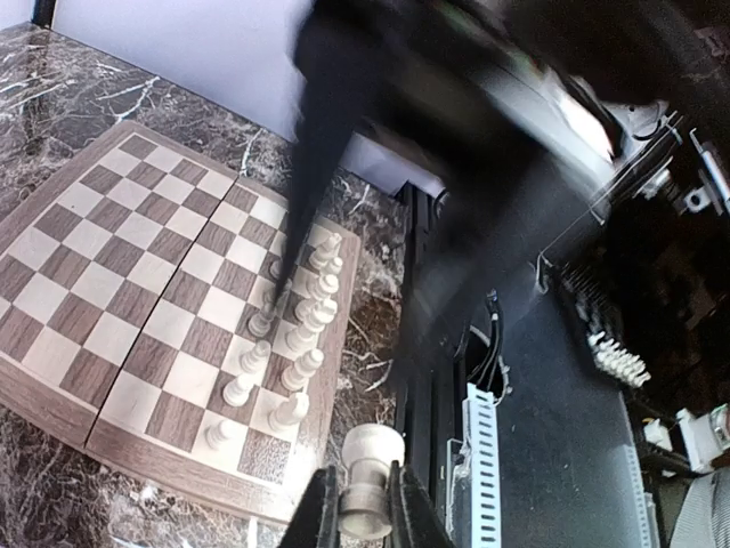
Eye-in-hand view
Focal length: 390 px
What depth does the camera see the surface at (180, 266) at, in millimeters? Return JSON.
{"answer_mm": 274}
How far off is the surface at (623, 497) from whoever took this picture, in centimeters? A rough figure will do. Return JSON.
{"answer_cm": 41}
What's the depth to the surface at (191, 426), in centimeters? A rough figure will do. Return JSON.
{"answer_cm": 21}
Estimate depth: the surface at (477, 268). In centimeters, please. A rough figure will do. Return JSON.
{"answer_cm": 10}
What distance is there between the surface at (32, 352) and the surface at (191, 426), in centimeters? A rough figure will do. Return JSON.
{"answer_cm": 11}
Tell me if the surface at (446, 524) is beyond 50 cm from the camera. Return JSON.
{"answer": false}
